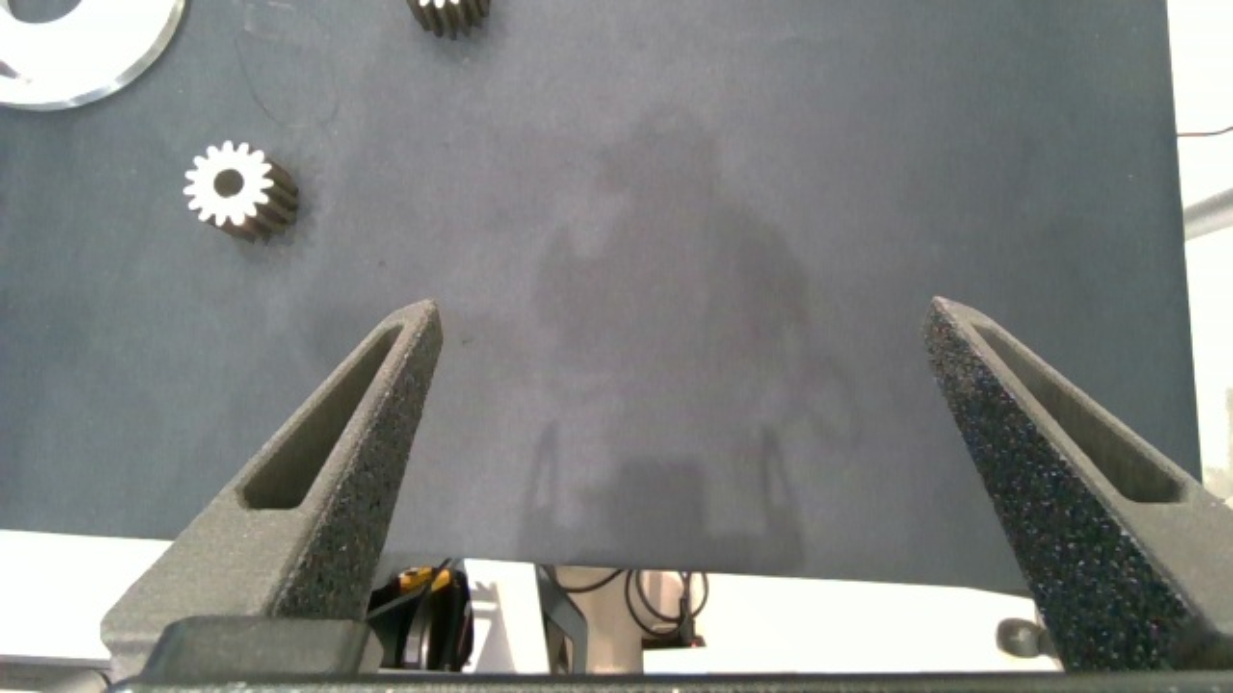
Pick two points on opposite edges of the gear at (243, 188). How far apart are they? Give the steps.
Real span ≈ 4.0 cm
Edges: (225, 229), (261, 152)
Span in pixels = √((261 - 225)² + (229 - 152)²) = 85 px
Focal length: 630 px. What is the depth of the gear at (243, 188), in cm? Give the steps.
Depth = focal length · real span / span in pixels = 630 · 4.0 / 85 = 29.6 cm
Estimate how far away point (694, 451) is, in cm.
30.1
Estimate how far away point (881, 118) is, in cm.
32.3
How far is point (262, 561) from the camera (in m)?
0.069
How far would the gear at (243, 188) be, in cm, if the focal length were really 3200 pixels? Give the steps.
Depth = focal length · real span / span in pixels = 3200 · 4.0 / 85 = 150.6 cm
